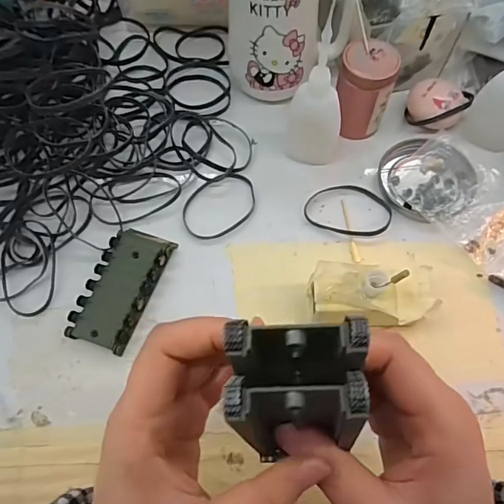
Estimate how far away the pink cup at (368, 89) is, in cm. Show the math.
Opposite edges: (377, 39), (349, 139)
Physical size ≈ 8.6 cm
Apparent size = √((377 - 349)² + (139 - 39)²) = 104 px
Focal length ≈ 430 px
Depth = focal length × physical size / apparent size = 430 × 8.6 / 104 = 35.6 cm
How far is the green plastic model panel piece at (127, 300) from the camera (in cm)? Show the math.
Opposite edges: (147, 233), (91, 344)
Physical size ≈ 9.1 cm
Apparent size = √((147 - 91)² + (344 - 233)²) = 124 px
Depth = focal length × physical size / apparent size = 430 × 9.1 / 124 = 31.6 cm
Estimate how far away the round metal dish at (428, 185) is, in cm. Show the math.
Opposite edges: (377, 178), (478, 178)
Physical size ≈ 8.4 cm
Apparent size = 478 - 377 = 101 px
Depth = focal length × physical size / apparent size = 430 × 8.4 / 101 = 35.8 cm
